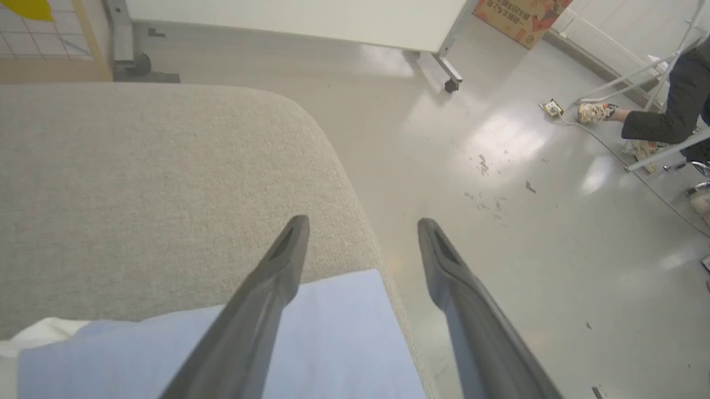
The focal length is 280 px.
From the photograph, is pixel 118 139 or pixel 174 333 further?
pixel 118 139

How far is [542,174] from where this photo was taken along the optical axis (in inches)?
41.89

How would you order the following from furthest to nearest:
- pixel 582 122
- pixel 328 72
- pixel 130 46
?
pixel 582 122 → pixel 328 72 → pixel 130 46

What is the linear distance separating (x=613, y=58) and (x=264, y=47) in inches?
91.96

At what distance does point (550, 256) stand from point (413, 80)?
81.8 centimetres

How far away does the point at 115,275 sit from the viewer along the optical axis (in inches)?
7.12

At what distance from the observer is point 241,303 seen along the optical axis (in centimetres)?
7.1

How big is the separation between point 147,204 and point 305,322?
0.506 ft

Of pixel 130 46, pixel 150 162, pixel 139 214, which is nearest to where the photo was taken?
pixel 139 214

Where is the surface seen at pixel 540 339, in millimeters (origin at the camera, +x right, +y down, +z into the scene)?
(458, 346, 669)

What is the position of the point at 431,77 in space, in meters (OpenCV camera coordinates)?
(0.333, -0.529, 1.197)

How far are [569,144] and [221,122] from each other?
1504mm

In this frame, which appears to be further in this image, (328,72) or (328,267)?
(328,72)

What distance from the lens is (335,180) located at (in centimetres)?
31.3

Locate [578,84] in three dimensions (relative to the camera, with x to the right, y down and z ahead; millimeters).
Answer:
(1418, -734, 1710)

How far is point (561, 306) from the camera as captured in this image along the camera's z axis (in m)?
0.748

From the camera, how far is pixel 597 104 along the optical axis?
1.377 meters

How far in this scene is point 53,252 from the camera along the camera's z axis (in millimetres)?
174

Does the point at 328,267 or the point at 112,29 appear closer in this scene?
the point at 328,267

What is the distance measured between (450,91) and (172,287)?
124.0 centimetres

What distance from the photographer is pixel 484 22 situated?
1795 mm

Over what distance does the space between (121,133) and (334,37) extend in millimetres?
929

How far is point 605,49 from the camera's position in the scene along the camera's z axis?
184.8cm
